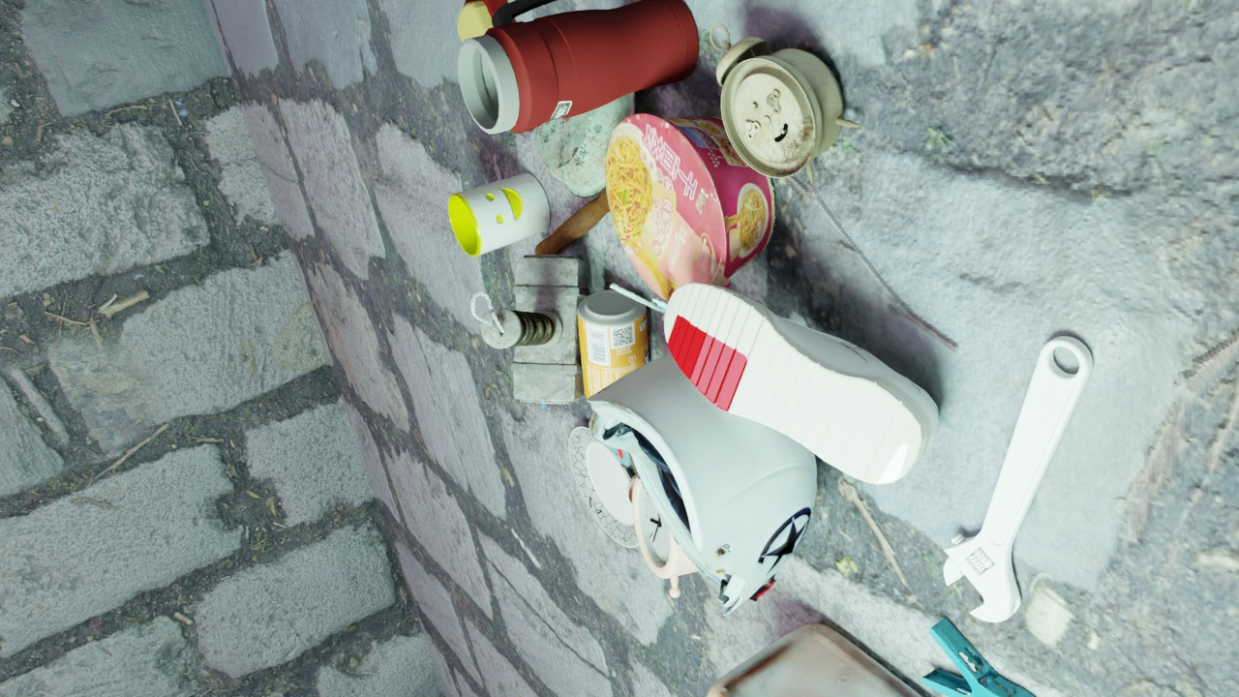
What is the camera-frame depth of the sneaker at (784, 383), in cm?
73.0
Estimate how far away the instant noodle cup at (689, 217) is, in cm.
80.4
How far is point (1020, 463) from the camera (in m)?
0.65
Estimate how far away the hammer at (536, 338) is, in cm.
96.1
